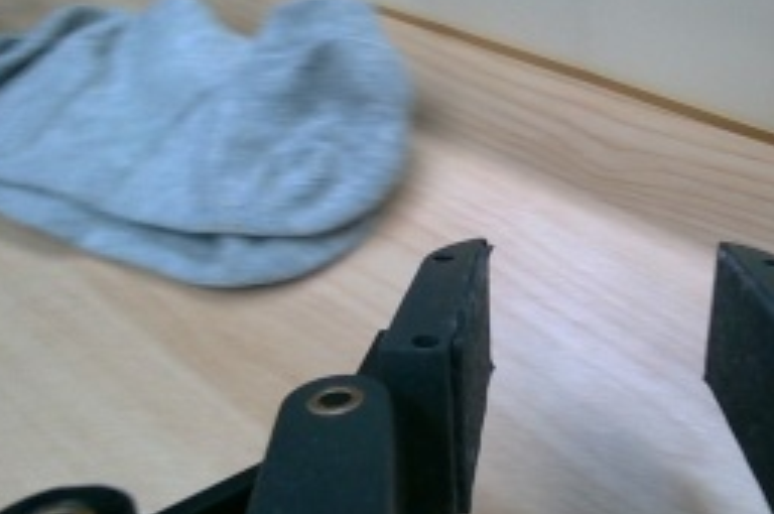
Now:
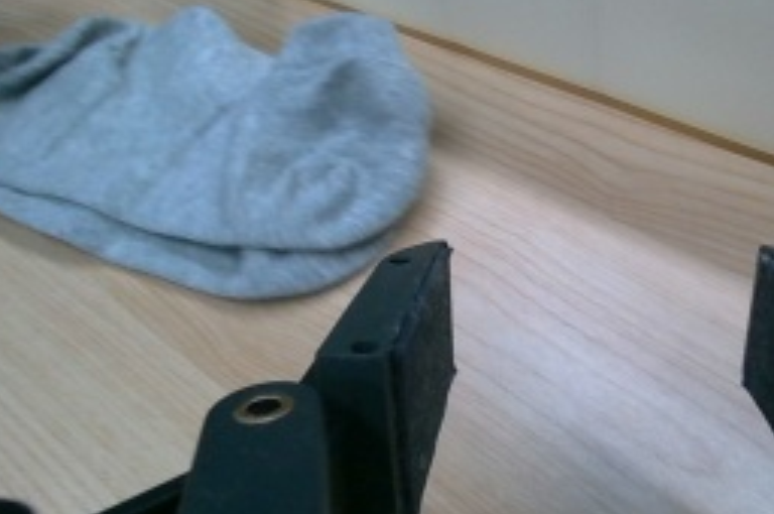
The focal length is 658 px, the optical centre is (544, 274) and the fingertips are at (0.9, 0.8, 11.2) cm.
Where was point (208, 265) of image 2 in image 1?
[185, 253]
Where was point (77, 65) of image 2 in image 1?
[57, 54]
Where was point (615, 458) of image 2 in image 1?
[596, 445]
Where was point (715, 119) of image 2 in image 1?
[708, 97]
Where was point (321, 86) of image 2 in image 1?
[299, 69]
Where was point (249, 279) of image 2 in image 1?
[226, 267]
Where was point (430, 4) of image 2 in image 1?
out of view
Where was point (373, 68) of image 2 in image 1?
[350, 49]
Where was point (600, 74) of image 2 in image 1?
[588, 53]
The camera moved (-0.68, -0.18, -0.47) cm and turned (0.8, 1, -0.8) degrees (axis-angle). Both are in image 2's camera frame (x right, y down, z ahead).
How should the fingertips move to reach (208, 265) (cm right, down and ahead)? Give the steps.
In image 1: (185, 253)
Lens distortion: small
Corrected for the turn = (185, 253) rotated by (-0.8, -1, 0.8) degrees = (170, 257)
Parallax in x = 170 - 208 = -38 px
Pixels from centre = 170 - 544 = -374 px
Depth = (focal length * move right - pixels from centre * move ahead) / parallax = (658 * (-0.68) - (-374) * (-0.47)) / (-38) = (-447.44 - 175.78) / (-38) = -623.22 / (-38) = 16.4 cm
Right of the camera = (x - centre x) * depth / focal length = (208 - 544) * 16.4 / 658 = -8.4 cm
Down from the camera = (y - centre y) * depth / focal length = (265 - 274) * 16.4 / 658 = -0.2 cm
From the fingertips = (right, down, depth) - fingertips = (-8.4, -0.2, 16.4) - (0.9, 0.8, 11.2) = (-9.3, -1.0, 5.2) cm
Between the fingers? no
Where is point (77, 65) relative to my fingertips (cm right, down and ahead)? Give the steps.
In image 1: (57, 54)
Lens distortion: small
Corrected for the turn = (57, 54) rotated by (-0.8, -1, 0.8) degrees = (44, 54)
Parallax in x = 44 - 77 = -33 px
Pixels from centre = 44 - 544 = -500 px
Depth = (focal length * move right - pixels from centre * move ahead) / parallax = (658 * (-0.68) - (-500) * (-0.47)) / (-33) = (-447.44 - 235) / (-33) = -682.44 / (-33) = 20.7 cm
Right of the camera: about -14.9 cm
Down from the camera: about -6.7 cm
From the fingertips = (right, down, depth) - fingertips = (-14.9, -6.7, 20.7) - (0.9, 0.8, 11.2) = (-15.8, -7.5, 9.5) cm
Between the fingers? no
